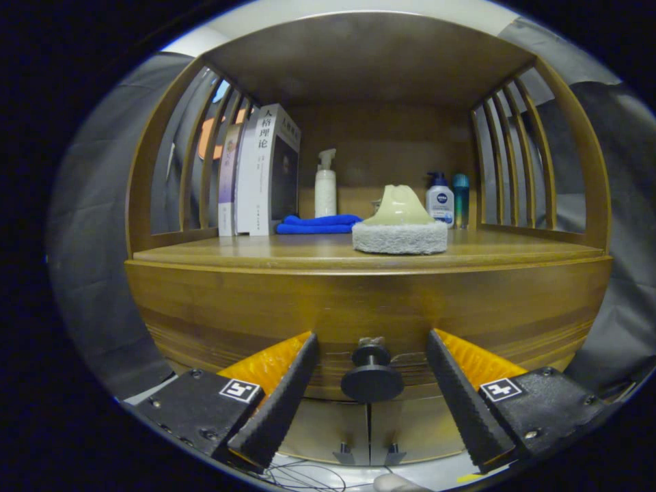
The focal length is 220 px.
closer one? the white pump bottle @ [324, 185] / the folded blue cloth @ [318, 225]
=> The folded blue cloth.
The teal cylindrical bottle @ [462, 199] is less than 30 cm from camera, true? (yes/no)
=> No.
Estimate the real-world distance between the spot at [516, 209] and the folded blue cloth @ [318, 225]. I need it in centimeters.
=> 34.4 cm.
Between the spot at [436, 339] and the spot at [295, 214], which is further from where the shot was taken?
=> The spot at [295, 214].
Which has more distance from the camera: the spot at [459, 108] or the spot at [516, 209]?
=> The spot at [459, 108].
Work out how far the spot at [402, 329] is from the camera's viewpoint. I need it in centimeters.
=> 12.9 cm.
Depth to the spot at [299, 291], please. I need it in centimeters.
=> 13.7 cm.
